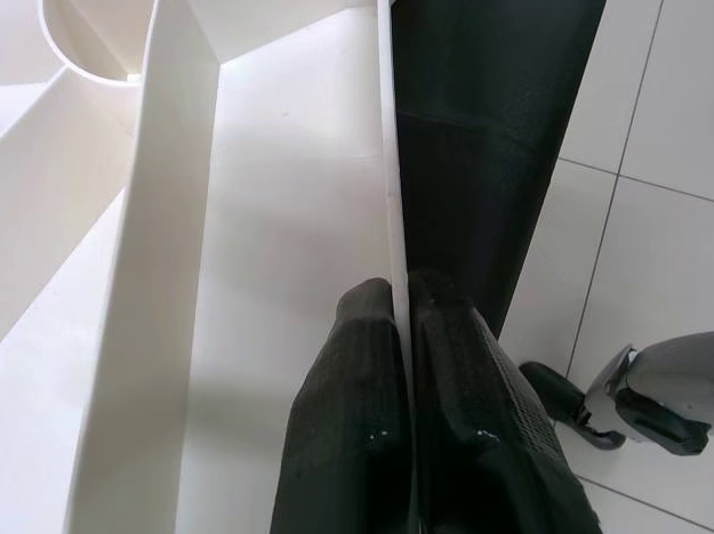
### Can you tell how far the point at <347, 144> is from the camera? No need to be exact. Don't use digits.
Seventeen centimetres

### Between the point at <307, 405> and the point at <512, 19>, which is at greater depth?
The point at <512, 19>

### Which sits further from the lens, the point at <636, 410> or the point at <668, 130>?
The point at <668, 130>

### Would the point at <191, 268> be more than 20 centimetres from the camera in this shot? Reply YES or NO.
NO

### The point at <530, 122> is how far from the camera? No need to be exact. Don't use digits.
Seventeen centimetres

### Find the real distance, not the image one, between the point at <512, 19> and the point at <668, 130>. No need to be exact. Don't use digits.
Ninety-four centimetres

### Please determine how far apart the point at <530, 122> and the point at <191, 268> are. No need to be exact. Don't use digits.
Thirteen centimetres

